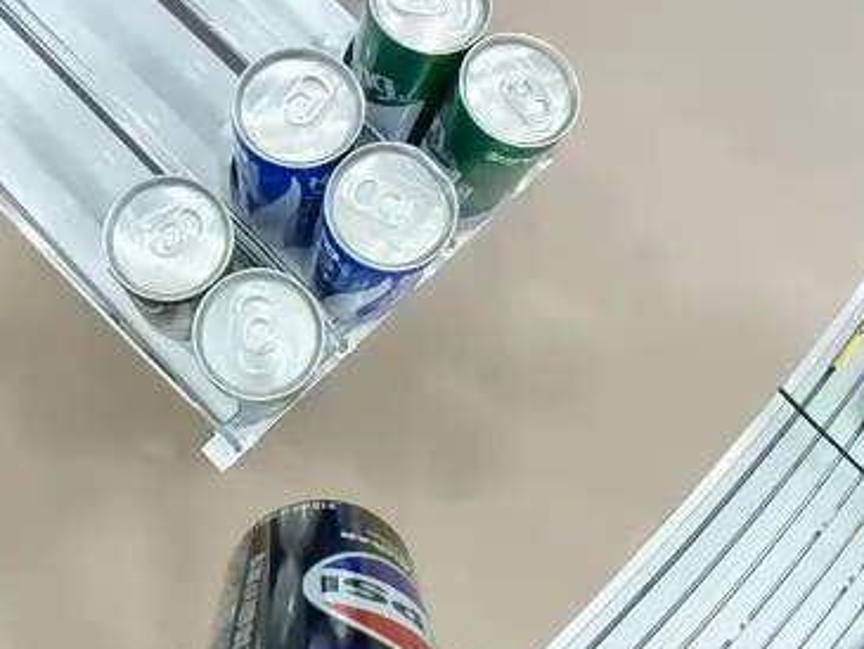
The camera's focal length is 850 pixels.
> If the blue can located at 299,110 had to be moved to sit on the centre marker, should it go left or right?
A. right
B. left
A
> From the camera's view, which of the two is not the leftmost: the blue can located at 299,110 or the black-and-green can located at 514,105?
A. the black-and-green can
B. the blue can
A
